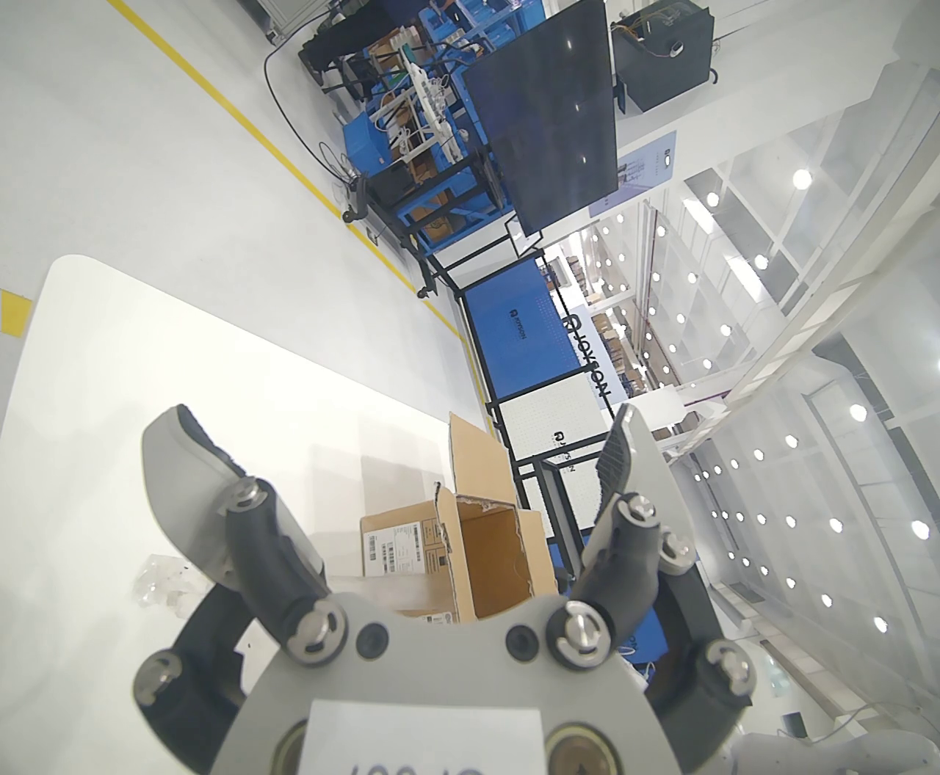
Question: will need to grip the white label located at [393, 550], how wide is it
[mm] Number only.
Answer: 58

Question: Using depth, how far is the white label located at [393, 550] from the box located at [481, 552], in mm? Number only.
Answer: 302

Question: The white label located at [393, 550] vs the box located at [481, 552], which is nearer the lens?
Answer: white label

